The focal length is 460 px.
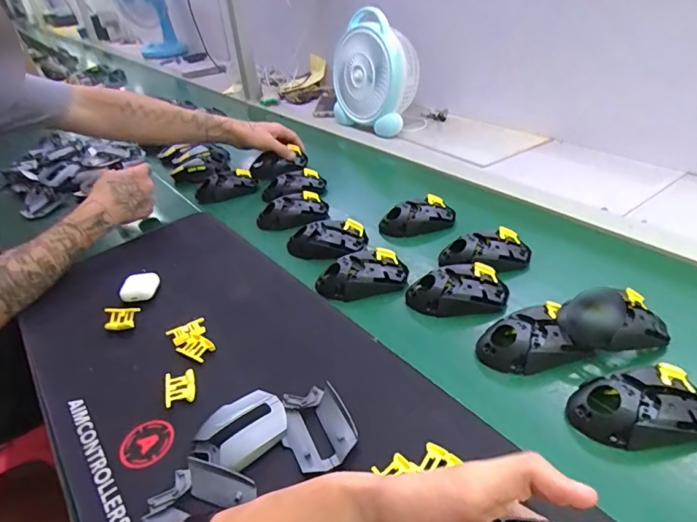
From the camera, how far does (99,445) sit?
426 millimetres

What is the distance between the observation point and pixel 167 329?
545mm

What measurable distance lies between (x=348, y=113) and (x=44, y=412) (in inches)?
37.19

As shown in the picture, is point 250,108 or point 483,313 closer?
point 483,313

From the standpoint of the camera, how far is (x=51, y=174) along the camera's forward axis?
3.073 feet

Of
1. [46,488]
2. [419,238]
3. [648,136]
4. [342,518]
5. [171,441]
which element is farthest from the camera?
[46,488]

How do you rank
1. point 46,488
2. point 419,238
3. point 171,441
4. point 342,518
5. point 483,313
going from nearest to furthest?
point 342,518 < point 171,441 < point 483,313 < point 419,238 < point 46,488

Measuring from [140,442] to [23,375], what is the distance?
17.16 inches

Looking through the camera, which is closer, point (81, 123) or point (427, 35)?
point (81, 123)

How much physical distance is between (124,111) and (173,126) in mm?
86

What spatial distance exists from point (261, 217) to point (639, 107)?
0.733 metres

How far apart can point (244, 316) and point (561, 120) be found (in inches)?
32.33

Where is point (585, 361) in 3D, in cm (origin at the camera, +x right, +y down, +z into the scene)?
(23.9, 10.2, 46.4)

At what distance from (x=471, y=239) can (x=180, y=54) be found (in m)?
1.877

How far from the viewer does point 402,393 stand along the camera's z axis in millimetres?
459

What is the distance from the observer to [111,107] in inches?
30.32

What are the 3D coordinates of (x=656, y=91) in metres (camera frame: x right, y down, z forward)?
(0.560, -0.308, 0.834)

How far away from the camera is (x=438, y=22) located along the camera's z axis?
1219mm

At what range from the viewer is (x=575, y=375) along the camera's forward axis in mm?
467

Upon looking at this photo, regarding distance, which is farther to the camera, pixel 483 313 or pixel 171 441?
pixel 483 313

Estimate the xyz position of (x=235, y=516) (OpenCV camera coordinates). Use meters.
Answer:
(-0.070, 0.159, 0.285)

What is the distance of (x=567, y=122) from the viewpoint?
97.9 centimetres

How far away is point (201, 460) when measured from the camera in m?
0.385
